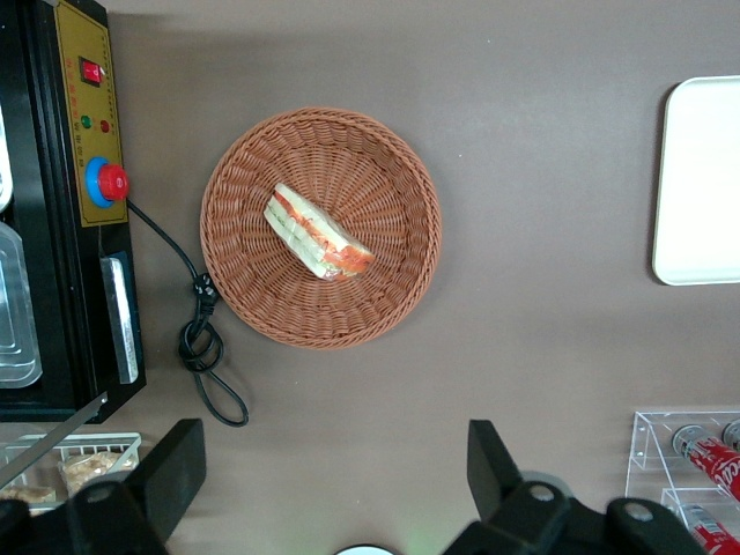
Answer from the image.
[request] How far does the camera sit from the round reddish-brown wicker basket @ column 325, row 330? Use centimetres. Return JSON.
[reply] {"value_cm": 58.9}
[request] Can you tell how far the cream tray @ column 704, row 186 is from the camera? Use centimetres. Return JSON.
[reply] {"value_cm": 59.0}
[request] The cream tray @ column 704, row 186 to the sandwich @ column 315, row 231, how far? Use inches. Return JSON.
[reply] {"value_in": 20.4}
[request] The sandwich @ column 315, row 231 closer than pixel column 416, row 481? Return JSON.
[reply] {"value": true}
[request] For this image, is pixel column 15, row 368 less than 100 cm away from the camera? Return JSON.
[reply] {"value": true}
